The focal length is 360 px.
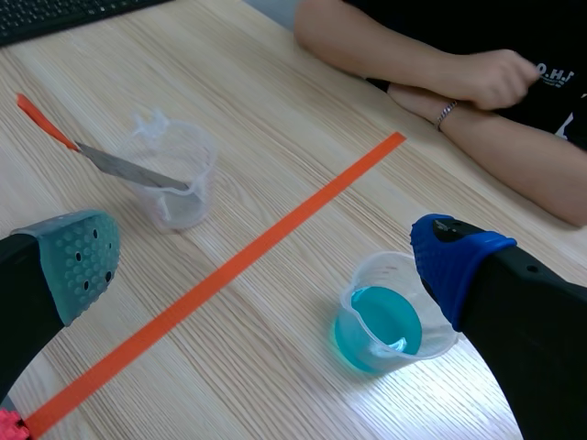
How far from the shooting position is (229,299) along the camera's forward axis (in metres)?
0.368

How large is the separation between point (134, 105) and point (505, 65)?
504 millimetres

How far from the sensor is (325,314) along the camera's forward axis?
1.218 ft

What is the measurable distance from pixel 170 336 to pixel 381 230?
26.3cm

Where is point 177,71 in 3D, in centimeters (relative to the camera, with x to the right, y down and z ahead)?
(-19.0, -22.9, 55.6)

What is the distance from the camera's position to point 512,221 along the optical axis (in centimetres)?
47.3

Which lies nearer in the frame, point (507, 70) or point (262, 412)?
point (262, 412)

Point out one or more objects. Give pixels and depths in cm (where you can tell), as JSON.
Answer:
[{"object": "blue cup", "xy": [385, 316], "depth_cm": 35.0}, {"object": "clear cup", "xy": [175, 175]}]

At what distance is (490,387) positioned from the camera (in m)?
0.350

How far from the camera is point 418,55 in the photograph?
518mm

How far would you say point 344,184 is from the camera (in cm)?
47.1

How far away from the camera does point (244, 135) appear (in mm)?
498

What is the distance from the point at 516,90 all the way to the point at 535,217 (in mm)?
172

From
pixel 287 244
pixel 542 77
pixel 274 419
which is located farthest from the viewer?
pixel 542 77

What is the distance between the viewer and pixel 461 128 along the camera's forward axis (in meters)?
0.515

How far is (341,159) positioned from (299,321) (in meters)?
0.235

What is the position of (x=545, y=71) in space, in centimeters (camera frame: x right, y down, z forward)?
(33.8, -20.2, 48.6)

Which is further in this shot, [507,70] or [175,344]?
[507,70]
